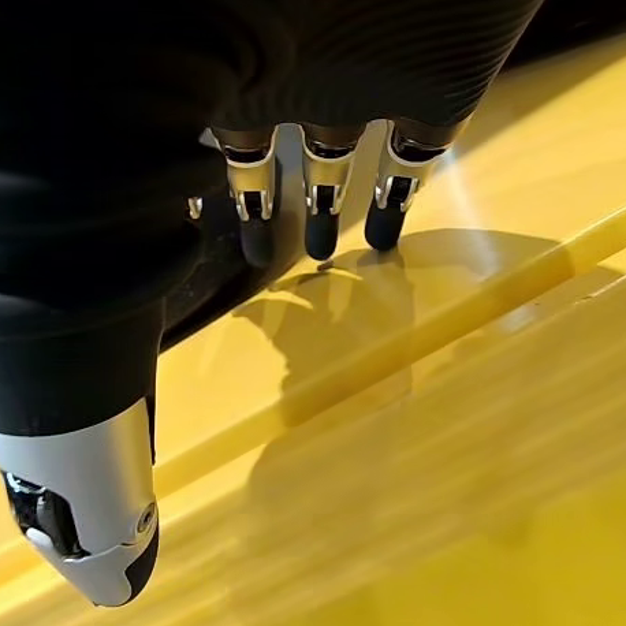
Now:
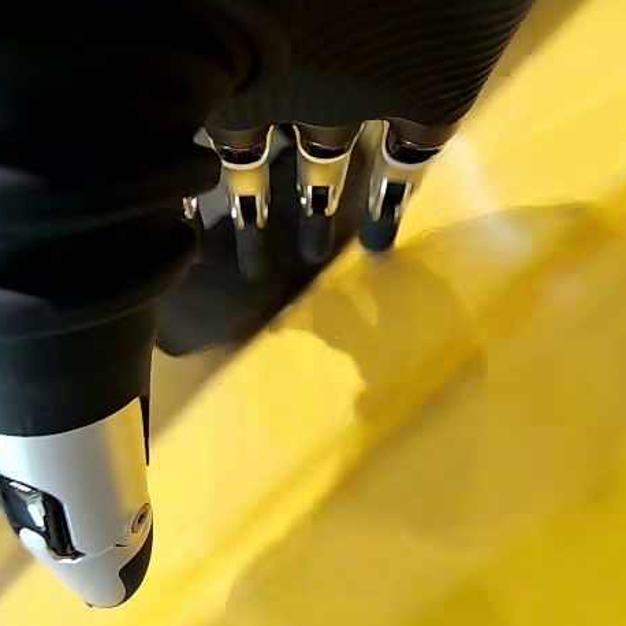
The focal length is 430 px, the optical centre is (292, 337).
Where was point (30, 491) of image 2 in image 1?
on the gripper
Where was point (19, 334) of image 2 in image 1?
on the gripper
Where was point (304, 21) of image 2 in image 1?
on the gripper
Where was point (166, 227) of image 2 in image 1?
on the gripper
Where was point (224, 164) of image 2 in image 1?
on the gripper
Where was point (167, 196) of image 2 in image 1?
on the gripper
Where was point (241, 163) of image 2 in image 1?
on the gripper
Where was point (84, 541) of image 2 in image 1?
on the gripper
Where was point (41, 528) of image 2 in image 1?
on the gripper
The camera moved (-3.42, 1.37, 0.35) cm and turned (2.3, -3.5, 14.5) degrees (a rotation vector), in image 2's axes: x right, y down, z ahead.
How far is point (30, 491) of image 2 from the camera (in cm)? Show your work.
Match in image 1: it moves with the camera, so can't triangulate
Depth: about 7.4 cm
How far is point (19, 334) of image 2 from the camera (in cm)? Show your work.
Match in image 1: it moves with the camera, so can't triangulate
Depth: about 5.5 cm
